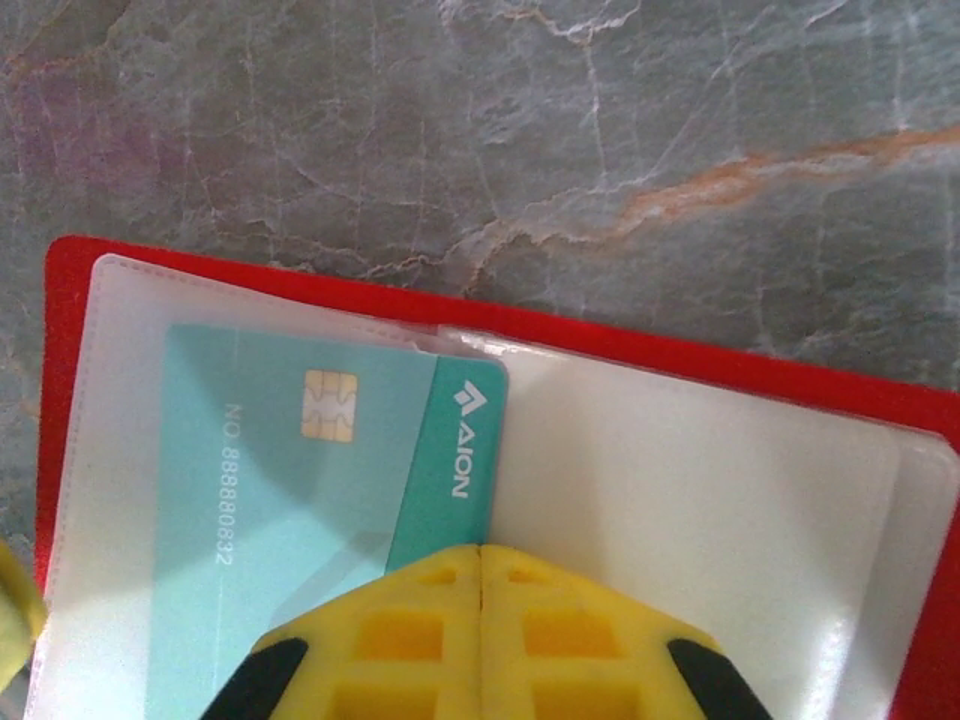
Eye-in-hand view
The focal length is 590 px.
Q: With depth held fixed, what translation aligns the gripper with the teal card near (287, 480)? Round it.
A: Left: 3 cm and up: 1 cm.
Q: How far off is the teal card near (287, 480) from whoever took this picture? Round it.
A: Around 9 cm.
